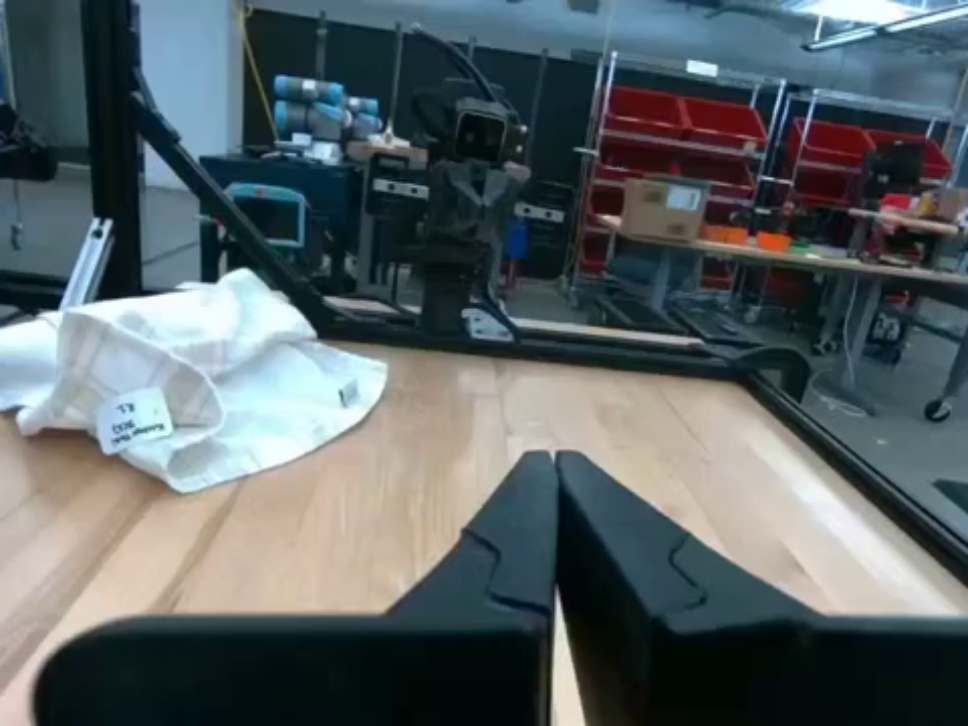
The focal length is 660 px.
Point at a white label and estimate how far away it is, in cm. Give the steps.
Position in the image: (134, 420)
Opposite edges: (98, 431), (166, 408)
Apparent size = √((166 − 98)² + (431 − 408)²) = 72 px
True size ≈ 4.8 cm
Depth = focal length × true size ÷ apparent size = 660 × 4.8 ÷ 72 = 44.0 cm
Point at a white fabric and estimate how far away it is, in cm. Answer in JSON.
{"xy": [214, 343], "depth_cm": 51.1}
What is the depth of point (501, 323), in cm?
80.6
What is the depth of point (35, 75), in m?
3.853
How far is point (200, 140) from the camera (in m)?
3.830
